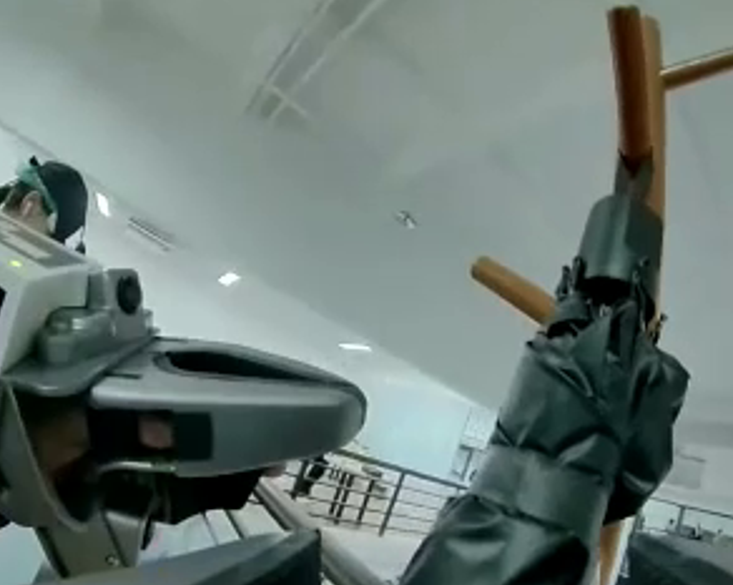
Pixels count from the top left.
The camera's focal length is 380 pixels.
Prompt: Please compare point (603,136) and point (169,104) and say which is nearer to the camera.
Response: point (603,136)

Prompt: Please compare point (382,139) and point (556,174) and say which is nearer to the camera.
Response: point (556,174)

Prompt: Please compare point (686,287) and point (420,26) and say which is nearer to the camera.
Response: point (420,26)

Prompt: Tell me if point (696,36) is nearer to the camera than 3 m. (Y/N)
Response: Y

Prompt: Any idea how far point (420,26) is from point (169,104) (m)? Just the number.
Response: 2.43

